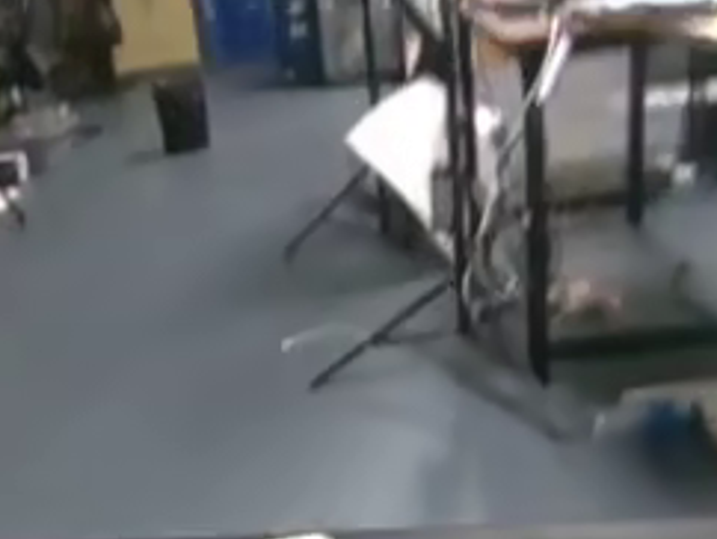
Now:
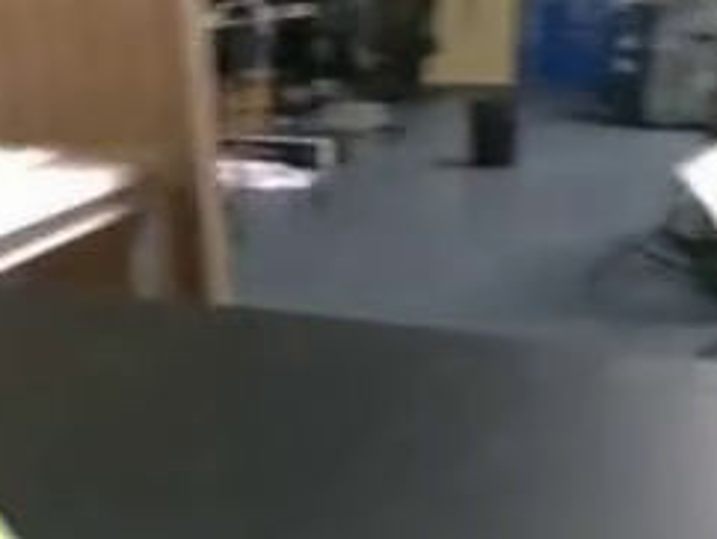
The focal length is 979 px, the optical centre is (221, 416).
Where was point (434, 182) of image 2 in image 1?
[130, 178]
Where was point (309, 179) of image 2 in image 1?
[6, 198]
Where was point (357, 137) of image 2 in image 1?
[50, 144]
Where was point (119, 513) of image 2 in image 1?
out of view
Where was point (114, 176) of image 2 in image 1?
out of view
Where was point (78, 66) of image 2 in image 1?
out of view
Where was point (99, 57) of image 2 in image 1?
out of view
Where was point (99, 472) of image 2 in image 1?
out of view
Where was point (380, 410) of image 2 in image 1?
out of view
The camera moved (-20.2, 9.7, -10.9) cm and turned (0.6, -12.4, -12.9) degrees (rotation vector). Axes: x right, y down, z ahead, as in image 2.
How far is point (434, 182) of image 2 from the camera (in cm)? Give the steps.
Match in image 1: (130, 178)
Lens distortion: small
With the camera's turn undone = (130, 178) rotated by (-0.6, 12.4, 12.9) degrees = (396, 196)
Parallax in x = 396 - 434 = -38 px
Pixels from centre = 396 - 221 = 175 px
Depth = (focal length · move right - pixels from centre · move ahead) / parallax = (979 · (-20.2) - 175 · (-10.9)) / (-38) = (-19775.8 - (-1907.5)) / (-38) = -17868.3 / (-38) = 470.2 cm
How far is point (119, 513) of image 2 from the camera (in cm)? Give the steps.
Match in image 1: out of view, so can't triangulate
Depth ≈ 41.9 cm
